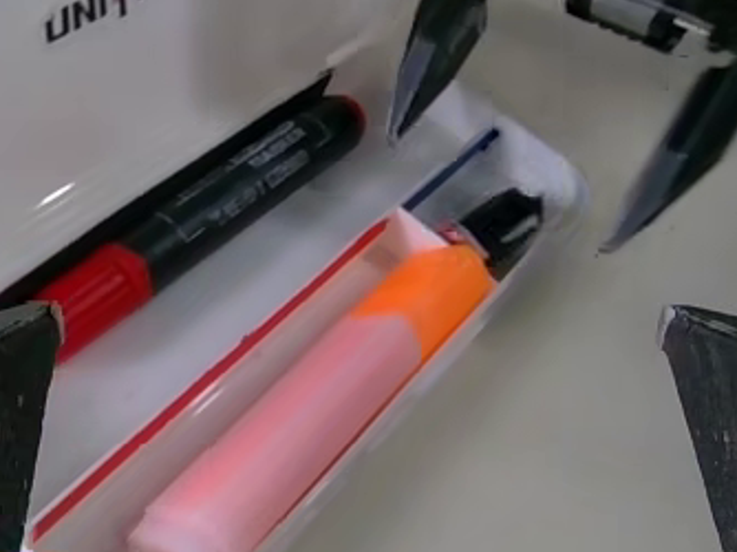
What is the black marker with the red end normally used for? Writing or drawing.
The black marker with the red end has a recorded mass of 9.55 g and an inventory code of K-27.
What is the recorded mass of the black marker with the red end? The recorded mass of the marker is 9.55 g.
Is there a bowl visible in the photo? No, there is not.
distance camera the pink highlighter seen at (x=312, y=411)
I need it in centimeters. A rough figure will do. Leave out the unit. 19
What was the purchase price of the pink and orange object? The photo cannot show its price.
